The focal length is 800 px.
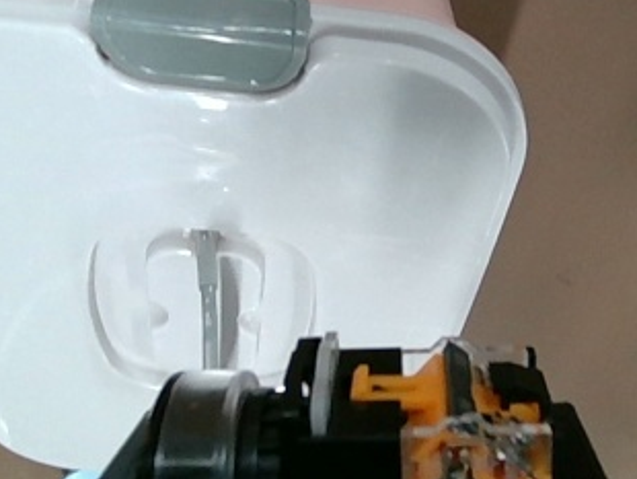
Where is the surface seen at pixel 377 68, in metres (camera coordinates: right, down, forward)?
(0.019, -0.055, 0.252)

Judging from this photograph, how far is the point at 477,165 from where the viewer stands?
0.283 m

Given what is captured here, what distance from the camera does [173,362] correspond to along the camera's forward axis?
396 millimetres

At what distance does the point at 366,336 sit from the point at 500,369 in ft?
0.781

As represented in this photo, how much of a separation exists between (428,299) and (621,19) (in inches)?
7.75

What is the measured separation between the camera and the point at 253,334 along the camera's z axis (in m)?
0.379

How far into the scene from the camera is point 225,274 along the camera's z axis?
34.0 cm

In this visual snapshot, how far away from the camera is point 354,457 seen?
0.414 ft

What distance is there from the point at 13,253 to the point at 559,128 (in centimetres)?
31.3

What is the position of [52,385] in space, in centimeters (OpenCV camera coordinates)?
(-12.8, 6.9, 41.6)

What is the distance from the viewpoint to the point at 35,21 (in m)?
0.245

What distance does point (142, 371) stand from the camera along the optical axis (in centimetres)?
41.0

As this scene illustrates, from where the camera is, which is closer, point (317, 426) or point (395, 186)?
point (317, 426)

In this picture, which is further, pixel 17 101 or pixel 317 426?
pixel 17 101

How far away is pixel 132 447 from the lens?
0.478 feet

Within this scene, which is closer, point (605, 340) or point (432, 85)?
point (432, 85)

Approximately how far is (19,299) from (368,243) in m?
0.153
